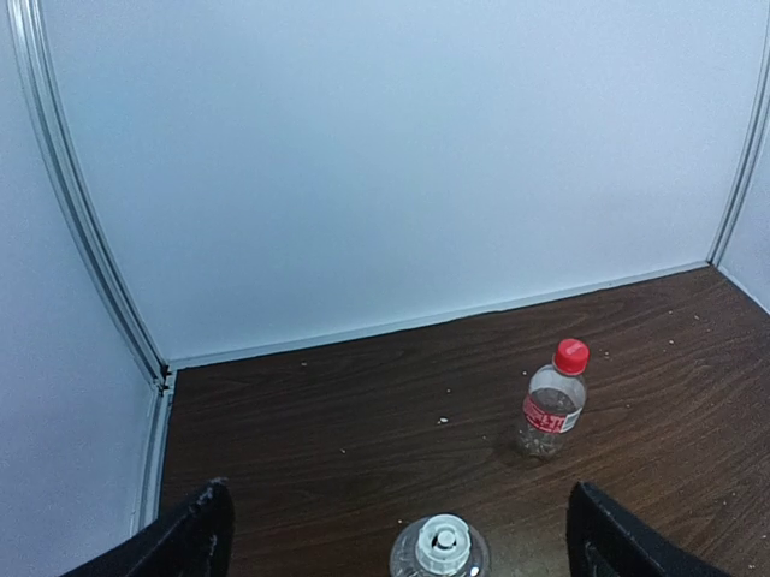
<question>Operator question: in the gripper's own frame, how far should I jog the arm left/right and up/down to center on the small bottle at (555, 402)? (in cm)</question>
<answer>To line the gripper up with the small bottle at (555, 402) in its own frame, it should move 15.1 cm to the right and 15.2 cm down.</answer>
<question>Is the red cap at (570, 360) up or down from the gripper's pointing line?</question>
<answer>For pointing at the red cap at (570, 360), the required vertical shift in the gripper's own frame is down.</answer>
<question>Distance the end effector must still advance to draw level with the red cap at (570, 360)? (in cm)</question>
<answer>The red cap at (570, 360) lies ahead of the gripper tips, along the gripper axis, by 22.5 cm.</answer>
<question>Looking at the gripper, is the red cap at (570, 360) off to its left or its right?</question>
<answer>To center on the red cap at (570, 360), the arm must translate right.</answer>
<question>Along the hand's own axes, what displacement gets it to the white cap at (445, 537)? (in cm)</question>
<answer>From the current fingertip position, the white cap at (445, 537) is reached by moving 2.7 cm to the right, 11.9 cm down and 6.5 cm forward.</answer>
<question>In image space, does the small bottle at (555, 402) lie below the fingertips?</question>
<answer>No.</answer>
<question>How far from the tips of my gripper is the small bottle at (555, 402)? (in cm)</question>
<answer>Measured from the fingertips, the small bottle at (555, 402) is 31.3 cm away.</answer>
